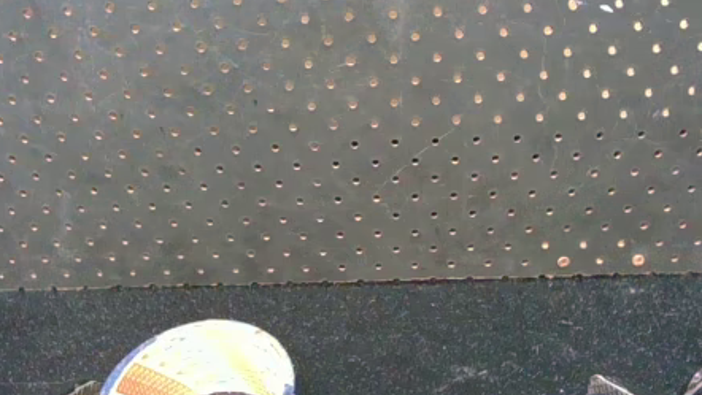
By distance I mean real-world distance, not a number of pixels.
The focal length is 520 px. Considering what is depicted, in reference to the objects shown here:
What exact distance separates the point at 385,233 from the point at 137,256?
0.18m

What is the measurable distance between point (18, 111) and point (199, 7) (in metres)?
0.14

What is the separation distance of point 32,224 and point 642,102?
414 millimetres

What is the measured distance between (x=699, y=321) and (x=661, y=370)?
57mm

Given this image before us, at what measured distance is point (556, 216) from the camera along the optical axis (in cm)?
34.5

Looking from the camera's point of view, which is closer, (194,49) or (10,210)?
(194,49)

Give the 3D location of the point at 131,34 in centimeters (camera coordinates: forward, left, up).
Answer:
(31.7, 13.3, 9.8)

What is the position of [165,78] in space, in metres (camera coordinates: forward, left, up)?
(0.326, 0.115, 0.074)

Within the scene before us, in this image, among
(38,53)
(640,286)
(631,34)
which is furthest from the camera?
(640,286)

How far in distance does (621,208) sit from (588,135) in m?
0.06

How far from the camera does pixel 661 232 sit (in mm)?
346

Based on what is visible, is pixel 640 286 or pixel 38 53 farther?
pixel 640 286

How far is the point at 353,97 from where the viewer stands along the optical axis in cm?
32.2

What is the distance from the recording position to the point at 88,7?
313 millimetres

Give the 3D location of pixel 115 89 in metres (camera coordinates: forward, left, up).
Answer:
(0.330, 0.149, 0.068)

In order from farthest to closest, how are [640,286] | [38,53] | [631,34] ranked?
1. [640,286]
2. [38,53]
3. [631,34]

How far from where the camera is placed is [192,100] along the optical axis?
1.082 ft

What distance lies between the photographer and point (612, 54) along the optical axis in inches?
11.94

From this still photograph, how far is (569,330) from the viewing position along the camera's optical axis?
318 millimetres

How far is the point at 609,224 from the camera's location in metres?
0.34

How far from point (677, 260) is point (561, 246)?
3.17 inches

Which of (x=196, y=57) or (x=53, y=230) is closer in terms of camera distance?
(x=196, y=57)

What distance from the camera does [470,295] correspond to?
0.35 meters
